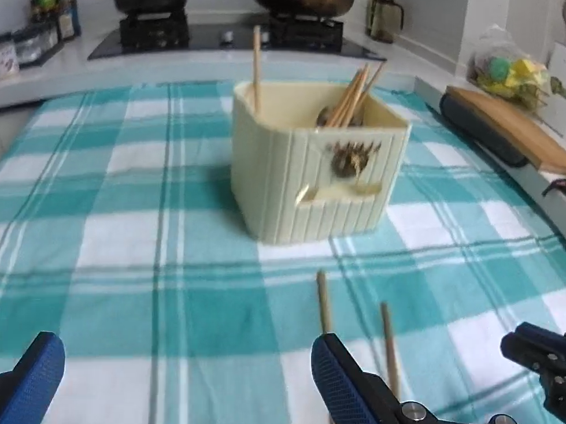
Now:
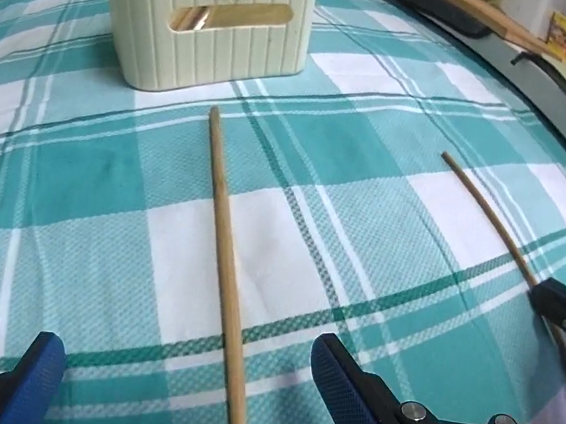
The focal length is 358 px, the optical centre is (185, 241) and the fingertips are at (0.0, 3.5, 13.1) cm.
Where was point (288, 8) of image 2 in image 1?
[379, 184]
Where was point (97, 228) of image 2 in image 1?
[247, 366]
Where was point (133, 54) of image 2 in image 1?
[261, 217]
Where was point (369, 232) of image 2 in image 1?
[418, 371]
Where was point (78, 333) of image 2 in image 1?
out of view
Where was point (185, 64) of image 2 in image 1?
[299, 227]
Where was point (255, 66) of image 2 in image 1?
[348, 227]
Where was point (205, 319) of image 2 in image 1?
out of view
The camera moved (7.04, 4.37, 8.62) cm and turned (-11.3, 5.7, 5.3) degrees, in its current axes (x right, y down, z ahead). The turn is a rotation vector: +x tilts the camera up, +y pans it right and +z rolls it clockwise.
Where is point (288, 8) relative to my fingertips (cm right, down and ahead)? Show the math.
In image 1: (379, 184)
Lens distortion: too large to triangulate
Estimated depth ≈ 21.7 cm
Right of the camera ≈ 7.7 cm
Down from the camera ≈ -17.3 cm
Offset = (right, down, depth) - fingertips = (7.7, -17.3, 21.7) - (0.0, 3.5, 13.1) = (7.7, -20.8, 8.6) cm
Would closing now pinch that exact spot? no
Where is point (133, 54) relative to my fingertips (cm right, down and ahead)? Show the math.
In image 1: (261, 217)
Lens distortion: too large to triangulate
Estimated depth ≈ 23.1 cm
Right of the camera ≈ -3.8 cm
Down from the camera ≈ -13.5 cm
Offset = (right, down, depth) - fingertips = (-3.8, -13.5, 23.1) - (0.0, 3.5, 13.1) = (-3.8, -17.0, 10.0) cm
Would closing now pinch that exact spot? no
